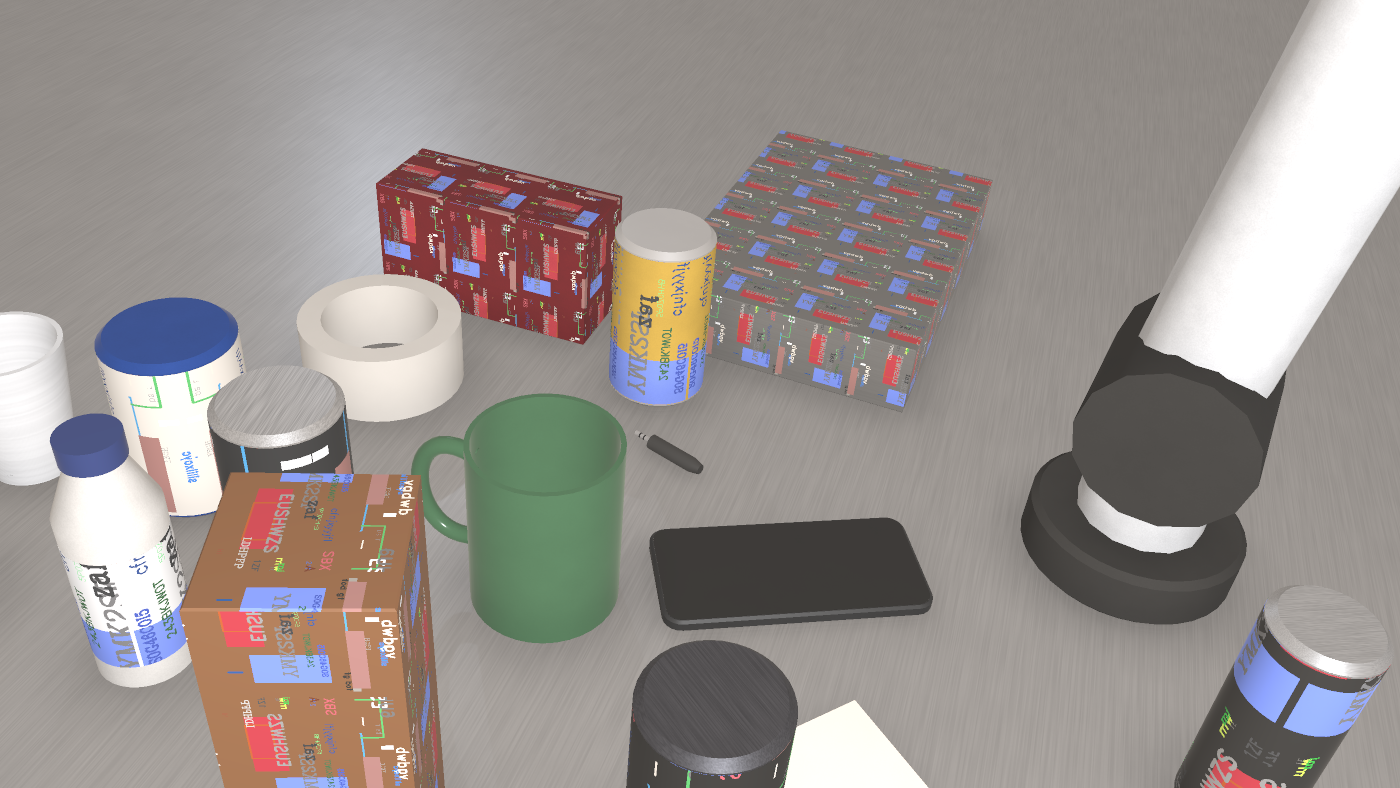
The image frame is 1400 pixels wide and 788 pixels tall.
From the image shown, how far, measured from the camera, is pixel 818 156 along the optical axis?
1.040 meters

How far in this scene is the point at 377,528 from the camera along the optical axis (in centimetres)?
42.8

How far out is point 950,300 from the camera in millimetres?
964

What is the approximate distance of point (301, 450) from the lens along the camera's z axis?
587 millimetres

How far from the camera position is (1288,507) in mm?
791

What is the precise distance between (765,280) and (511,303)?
18.6 cm

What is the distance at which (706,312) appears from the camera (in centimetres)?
79.5

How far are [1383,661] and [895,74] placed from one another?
97.2cm

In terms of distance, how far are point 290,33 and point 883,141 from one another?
652mm

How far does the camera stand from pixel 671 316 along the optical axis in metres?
0.775

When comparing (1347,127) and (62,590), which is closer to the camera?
(1347,127)

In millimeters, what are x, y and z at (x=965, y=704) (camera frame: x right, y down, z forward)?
(141, 165, 637)

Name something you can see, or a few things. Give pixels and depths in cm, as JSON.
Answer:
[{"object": "box", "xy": [502, 241], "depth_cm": 84.7}, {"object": "can", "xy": [660, 305], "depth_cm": 76.9}]

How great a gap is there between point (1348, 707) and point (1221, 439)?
152 millimetres

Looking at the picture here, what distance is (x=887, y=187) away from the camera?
3.289 feet

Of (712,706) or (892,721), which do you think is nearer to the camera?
(712,706)

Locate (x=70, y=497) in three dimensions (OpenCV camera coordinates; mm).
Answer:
(-282, 46, 539)

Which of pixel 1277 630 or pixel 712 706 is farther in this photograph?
pixel 1277 630
